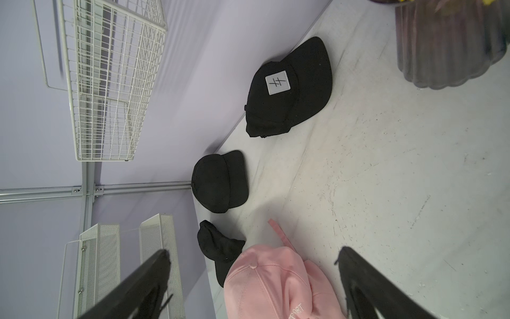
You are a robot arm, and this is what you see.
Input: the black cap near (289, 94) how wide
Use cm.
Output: 20.9 cm
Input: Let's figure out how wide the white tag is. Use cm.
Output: 5.0 cm
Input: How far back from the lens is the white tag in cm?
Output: 42.0 cm
